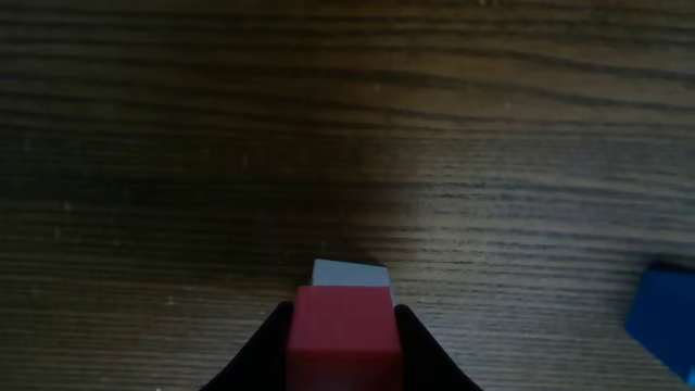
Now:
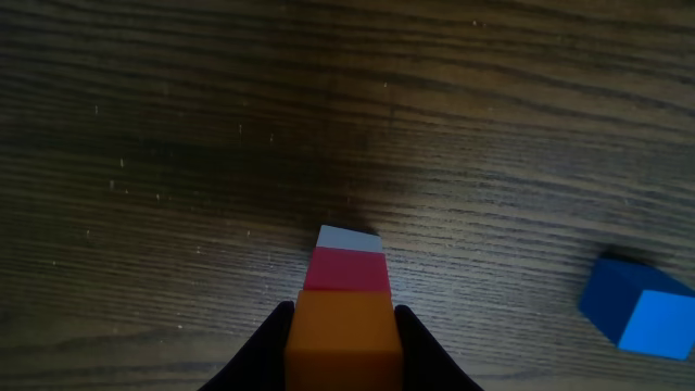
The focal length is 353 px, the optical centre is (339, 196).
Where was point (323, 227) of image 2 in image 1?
[317, 261]
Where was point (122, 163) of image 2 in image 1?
[66, 206]
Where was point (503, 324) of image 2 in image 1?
[537, 354]
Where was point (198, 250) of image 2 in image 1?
[170, 300]
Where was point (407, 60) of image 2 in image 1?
[403, 54]
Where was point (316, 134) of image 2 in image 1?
[299, 152]
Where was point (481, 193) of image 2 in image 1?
[503, 207]
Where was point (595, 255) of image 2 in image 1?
[642, 268]
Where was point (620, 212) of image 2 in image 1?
[670, 215]
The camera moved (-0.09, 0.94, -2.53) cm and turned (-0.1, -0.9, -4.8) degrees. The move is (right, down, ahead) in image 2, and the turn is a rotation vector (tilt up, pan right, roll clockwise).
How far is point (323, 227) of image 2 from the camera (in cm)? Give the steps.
Same point in image 1: (317, 261)
Lens distortion: small
Without the rotation = (317, 261) rotated by (0.1, 0.9, 4.8) degrees = (317, 258)
Parallax in y = 258 - 227 = 31 px
Pixels from centre = 258 - 196 = 62 px
Depth = (focal length · move down - pixels from centre · move ahead) / parallax = (353 · 0.94 - 62 · (-2.53)) / 31 = (331.82 - (-156.86)) / 31 = 488.68 / 31 = 15.8 cm
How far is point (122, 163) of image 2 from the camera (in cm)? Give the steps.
Same point in image 1: (66, 206)
Lens distortion: small
Without the rotation = (66, 206) rotated by (0.1, 0.9, 4.8) degrees = (75, 183)
Parallax in x = 75 - 122 = -47 px
Pixels from centre = 75 - 339 = -264 px
Depth = (focal length · move right - pixels from centre · move ahead) / parallax = (353 · (-0.09) - (-264) · (-2.53)) / (-47) = (-31.77 - 667.92) / (-47) = -699.69 / (-47) = 14.9 cm
